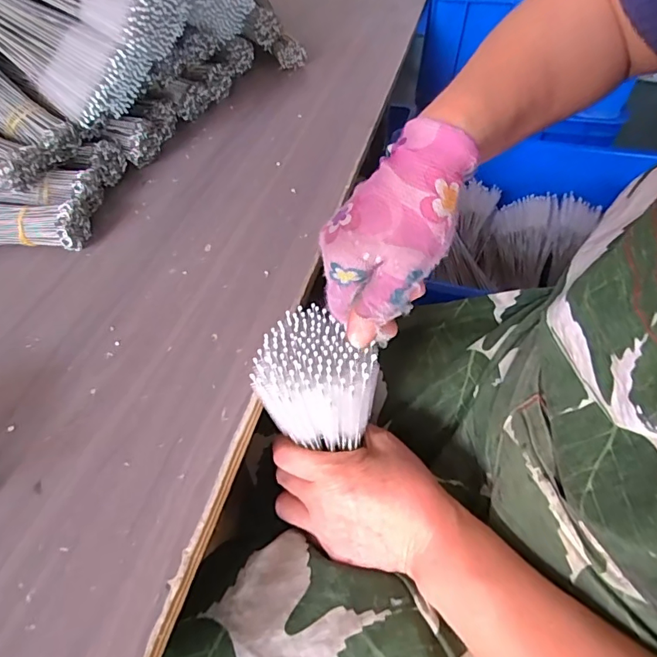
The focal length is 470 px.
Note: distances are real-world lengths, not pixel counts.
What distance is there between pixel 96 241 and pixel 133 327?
4.59 inches

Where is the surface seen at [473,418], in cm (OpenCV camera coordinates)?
(11.1, 6.5, 38.4)

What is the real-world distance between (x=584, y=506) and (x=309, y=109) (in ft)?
1.60

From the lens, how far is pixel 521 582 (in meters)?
0.29

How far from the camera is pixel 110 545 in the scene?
0.27 meters

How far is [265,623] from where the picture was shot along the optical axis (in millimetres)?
318

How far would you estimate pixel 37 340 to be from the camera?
352 mm

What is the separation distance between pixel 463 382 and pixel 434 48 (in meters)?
0.64

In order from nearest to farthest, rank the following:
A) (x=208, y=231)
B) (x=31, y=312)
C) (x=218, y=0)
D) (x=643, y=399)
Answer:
(x=643, y=399) → (x=31, y=312) → (x=208, y=231) → (x=218, y=0)

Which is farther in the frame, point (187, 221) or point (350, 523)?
point (187, 221)

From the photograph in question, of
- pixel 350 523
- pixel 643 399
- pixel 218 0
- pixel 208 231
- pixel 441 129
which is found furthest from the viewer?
pixel 218 0

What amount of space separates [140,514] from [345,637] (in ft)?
0.47

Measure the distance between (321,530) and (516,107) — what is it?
30.1 cm

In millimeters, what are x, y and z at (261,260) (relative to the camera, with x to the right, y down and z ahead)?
(-60, -62, 403)

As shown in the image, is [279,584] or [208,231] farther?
[208,231]

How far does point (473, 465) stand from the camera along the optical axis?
38.4 cm

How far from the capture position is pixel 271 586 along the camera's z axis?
33.1 centimetres

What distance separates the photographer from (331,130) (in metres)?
0.52

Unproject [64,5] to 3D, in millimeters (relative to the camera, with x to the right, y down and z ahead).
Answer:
(-248, -303, 382)

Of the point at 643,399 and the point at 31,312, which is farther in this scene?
the point at 31,312

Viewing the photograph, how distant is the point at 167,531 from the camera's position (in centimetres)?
27.8

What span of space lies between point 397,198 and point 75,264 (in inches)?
11.89

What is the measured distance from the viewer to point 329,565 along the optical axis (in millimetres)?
336
